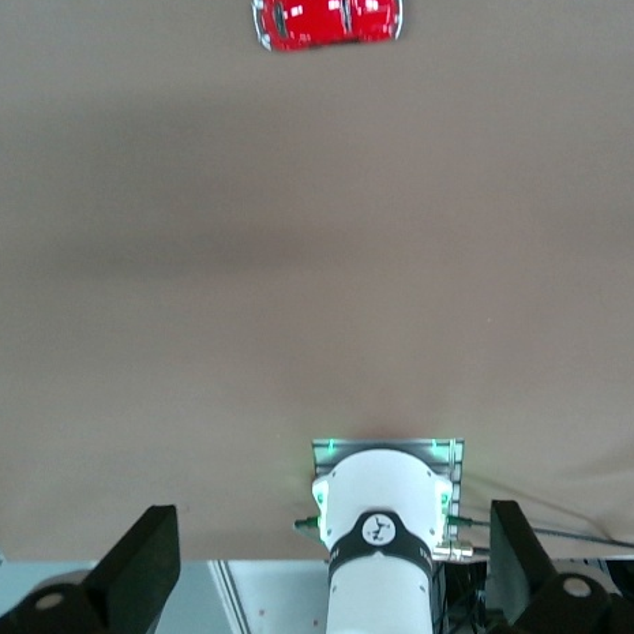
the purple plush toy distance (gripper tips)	purple plush toy not visible
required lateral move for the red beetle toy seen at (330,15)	left
